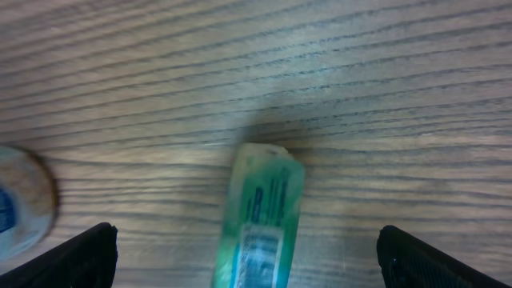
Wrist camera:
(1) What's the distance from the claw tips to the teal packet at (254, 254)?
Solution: About 8 mm
